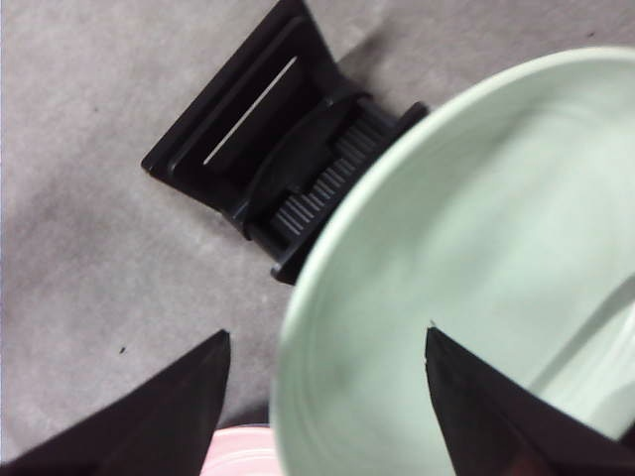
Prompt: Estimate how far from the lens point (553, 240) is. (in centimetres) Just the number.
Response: 17.1

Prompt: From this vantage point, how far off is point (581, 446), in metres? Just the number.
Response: 0.069

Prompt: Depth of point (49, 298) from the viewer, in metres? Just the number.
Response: 0.317

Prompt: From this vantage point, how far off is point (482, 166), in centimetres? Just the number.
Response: 14.4

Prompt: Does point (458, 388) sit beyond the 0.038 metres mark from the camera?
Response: yes

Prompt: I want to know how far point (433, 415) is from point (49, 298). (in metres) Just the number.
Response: 0.278

